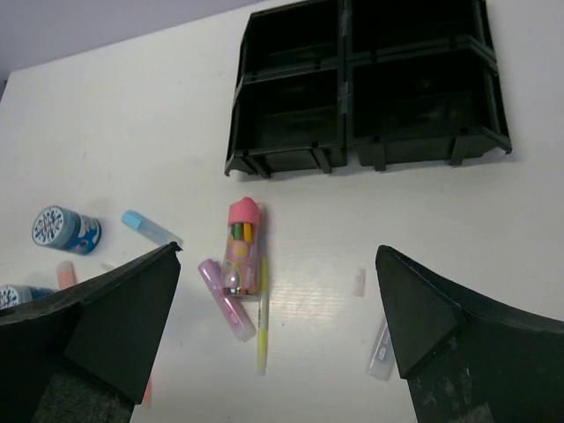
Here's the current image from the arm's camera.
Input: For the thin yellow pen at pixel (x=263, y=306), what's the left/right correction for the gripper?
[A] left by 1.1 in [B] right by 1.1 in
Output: [A] left by 1.1 in
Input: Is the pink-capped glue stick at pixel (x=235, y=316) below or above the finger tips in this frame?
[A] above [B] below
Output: [B] below
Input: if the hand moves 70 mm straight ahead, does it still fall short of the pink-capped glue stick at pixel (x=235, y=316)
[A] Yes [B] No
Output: [A] Yes
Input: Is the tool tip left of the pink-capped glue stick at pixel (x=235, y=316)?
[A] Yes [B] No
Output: [B] No
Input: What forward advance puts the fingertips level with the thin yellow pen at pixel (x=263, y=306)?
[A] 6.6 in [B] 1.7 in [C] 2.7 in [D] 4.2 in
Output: [D] 4.2 in
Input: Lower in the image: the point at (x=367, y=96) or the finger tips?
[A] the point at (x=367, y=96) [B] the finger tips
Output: [B] the finger tips
